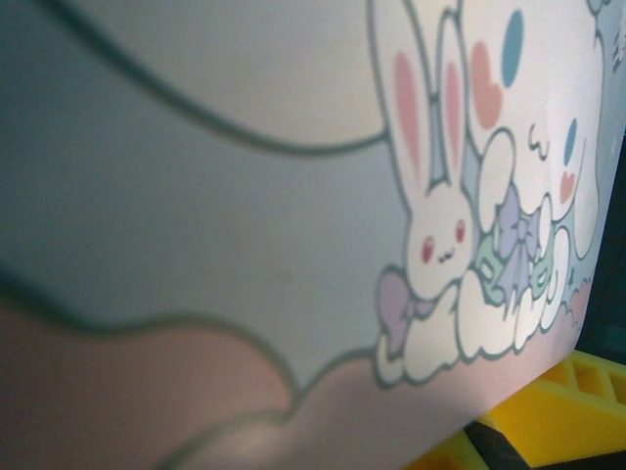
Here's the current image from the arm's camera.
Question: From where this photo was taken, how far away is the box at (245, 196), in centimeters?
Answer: 3.6cm

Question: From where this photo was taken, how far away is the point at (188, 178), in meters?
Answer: 0.032m

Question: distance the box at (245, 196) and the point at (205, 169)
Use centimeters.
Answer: 0.4cm

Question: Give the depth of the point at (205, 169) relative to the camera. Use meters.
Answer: 0.033m

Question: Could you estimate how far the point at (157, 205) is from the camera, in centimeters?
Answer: 3.1cm

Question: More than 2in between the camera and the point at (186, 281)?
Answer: No

